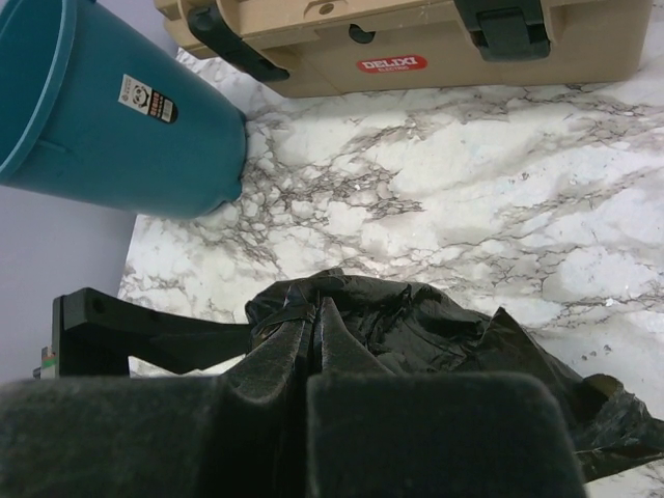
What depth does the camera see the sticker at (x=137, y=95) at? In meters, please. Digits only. 0.428
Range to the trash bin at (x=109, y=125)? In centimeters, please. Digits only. 41.3
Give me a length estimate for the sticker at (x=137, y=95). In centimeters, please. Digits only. 6.6
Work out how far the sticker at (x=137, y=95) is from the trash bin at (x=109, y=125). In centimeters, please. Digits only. 4.4
